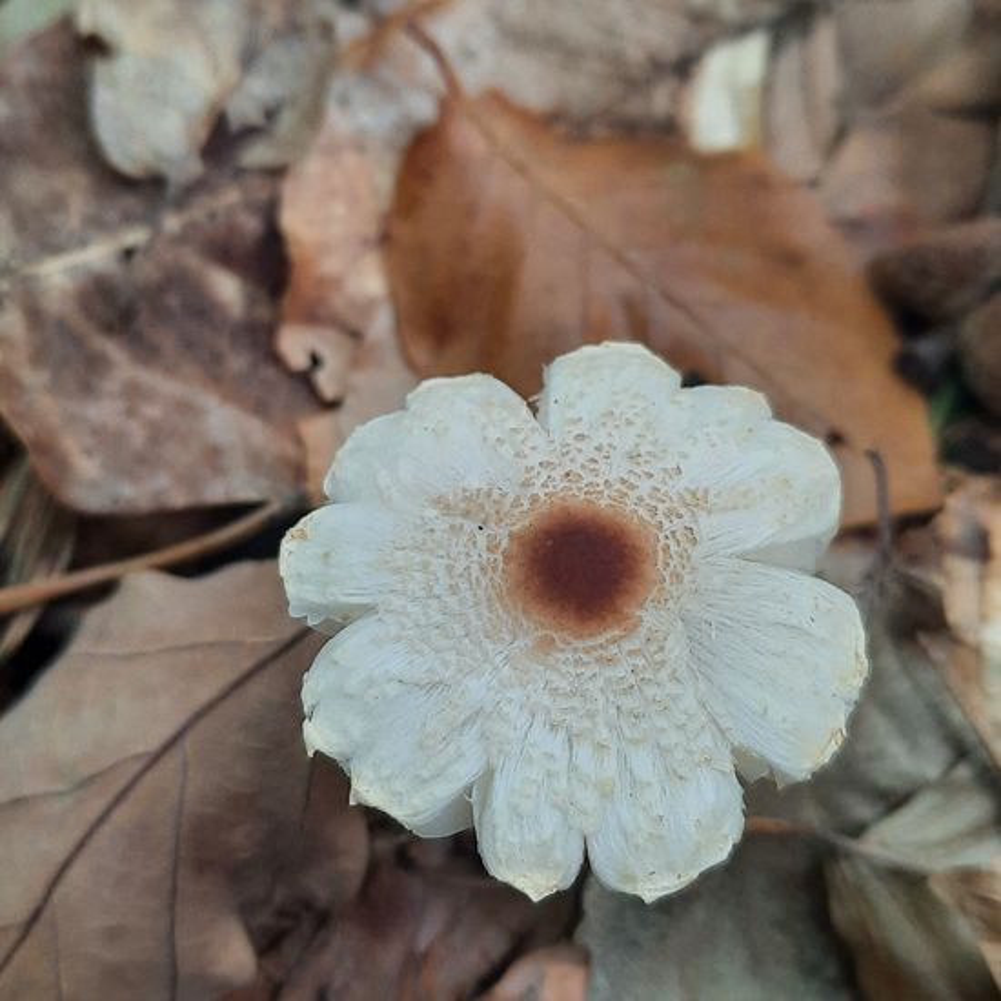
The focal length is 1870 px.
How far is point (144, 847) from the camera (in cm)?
16.0
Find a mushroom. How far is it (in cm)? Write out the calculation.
Position in the image: (576, 617)
Endpoints: (292, 612), (859, 623)
Apparent span = √((859 − 292)² + (623 − 612)²) = 567 px
Actual span ≈ 4.4 cm
Distance = focal length × actual span ÷ apparent span = 1870 × 4.4 ÷ 567 = 14.5 cm
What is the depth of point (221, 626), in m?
0.17
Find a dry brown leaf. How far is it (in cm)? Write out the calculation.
Position in the image: (645, 277)
Endpoints: (399, 184), (918, 397)
Apparent span = √((918 − 399)² + (397 − 184)²) = 561 px
Actual span ≈ 5.6 cm
Distance = focal length × actual span ÷ apparent span = 1870 × 5.6 ÷ 561 = 18.7 cm
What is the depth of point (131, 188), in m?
0.19
